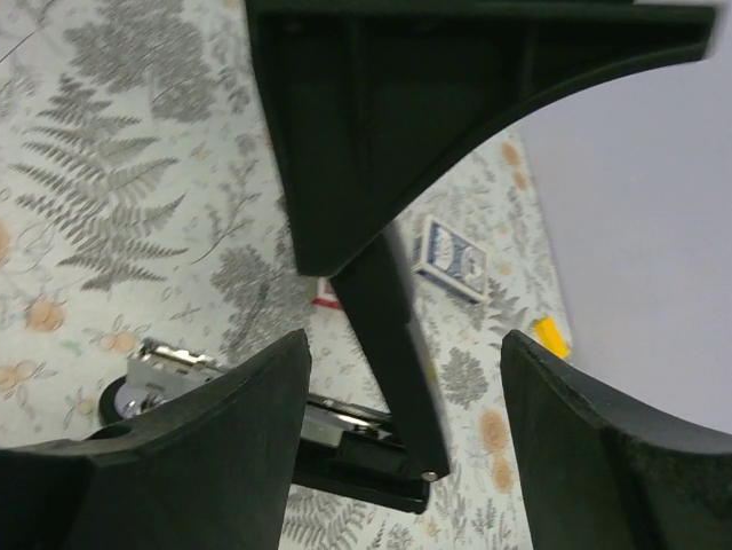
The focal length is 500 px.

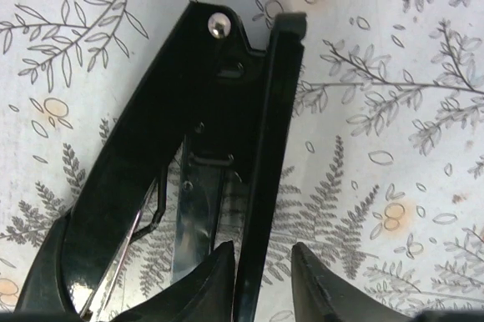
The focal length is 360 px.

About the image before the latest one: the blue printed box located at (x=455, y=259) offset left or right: Right by 5 centimeters.
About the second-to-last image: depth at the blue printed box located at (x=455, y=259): 51 centimeters.
